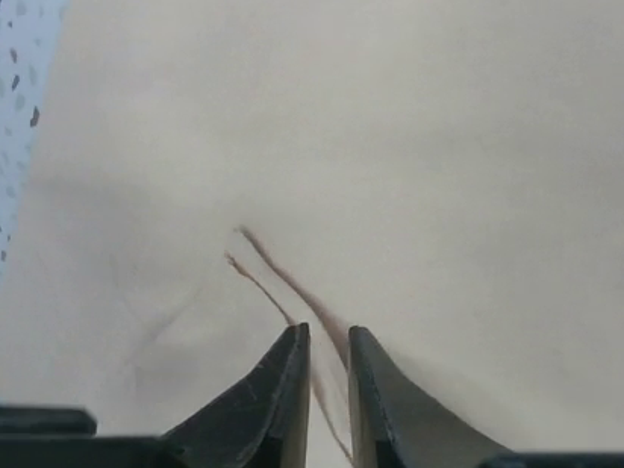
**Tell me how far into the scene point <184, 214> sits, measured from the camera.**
0.369 metres

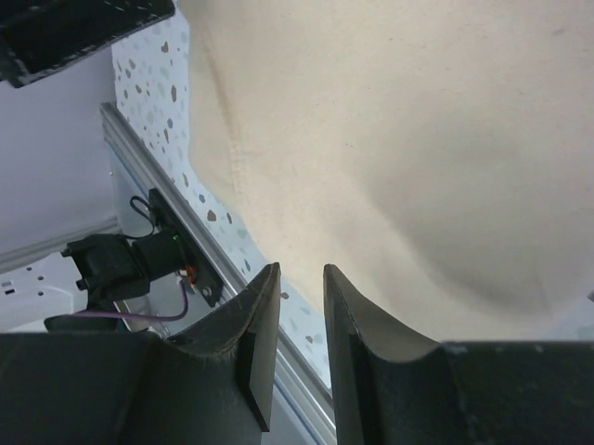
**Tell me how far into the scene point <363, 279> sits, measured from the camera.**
0.195 metres

